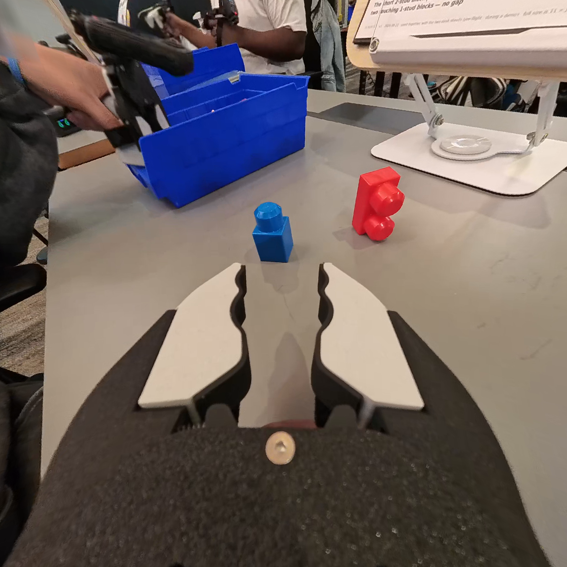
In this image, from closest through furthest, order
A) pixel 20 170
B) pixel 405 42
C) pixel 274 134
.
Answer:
1. pixel 405 42
2. pixel 20 170
3. pixel 274 134

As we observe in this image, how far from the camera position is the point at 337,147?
434 millimetres

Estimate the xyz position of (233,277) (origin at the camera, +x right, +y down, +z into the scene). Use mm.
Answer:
(-23, -3, 111)

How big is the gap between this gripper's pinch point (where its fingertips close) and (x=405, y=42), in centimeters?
29.9

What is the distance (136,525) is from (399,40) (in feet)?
1.320

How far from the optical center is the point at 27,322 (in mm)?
1282

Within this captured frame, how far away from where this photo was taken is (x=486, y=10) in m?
0.215

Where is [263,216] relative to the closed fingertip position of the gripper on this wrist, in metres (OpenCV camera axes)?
(-0.018, -0.053, 0.078)

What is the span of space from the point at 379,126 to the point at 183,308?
547mm

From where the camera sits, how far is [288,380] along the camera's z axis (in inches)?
6.87

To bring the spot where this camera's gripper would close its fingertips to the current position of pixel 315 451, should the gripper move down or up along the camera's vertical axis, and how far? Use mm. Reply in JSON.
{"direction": "down", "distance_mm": 44}

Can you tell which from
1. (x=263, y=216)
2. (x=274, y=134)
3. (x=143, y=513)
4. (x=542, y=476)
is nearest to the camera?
(x=143, y=513)

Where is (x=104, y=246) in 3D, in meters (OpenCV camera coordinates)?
(-0.247, -0.051, 0.328)

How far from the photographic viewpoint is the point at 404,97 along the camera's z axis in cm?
268.7

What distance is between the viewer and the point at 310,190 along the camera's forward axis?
1.146 feet

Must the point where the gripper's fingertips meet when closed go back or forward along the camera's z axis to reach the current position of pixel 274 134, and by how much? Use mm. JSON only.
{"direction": "forward", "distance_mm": 250}

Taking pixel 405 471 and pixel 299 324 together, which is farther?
pixel 299 324

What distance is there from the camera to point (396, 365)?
7.1cm

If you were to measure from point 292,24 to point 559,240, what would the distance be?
1298mm

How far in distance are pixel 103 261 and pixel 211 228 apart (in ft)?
0.466

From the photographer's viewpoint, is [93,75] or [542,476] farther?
[93,75]

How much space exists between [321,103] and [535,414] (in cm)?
74.2

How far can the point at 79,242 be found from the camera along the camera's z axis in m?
0.345

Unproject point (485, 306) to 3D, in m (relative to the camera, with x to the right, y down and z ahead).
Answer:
(0.161, 0.018, 0.190)

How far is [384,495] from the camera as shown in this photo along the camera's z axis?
4.3cm

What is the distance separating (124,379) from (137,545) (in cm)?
3.9

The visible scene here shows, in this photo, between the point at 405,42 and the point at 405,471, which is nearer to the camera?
the point at 405,471
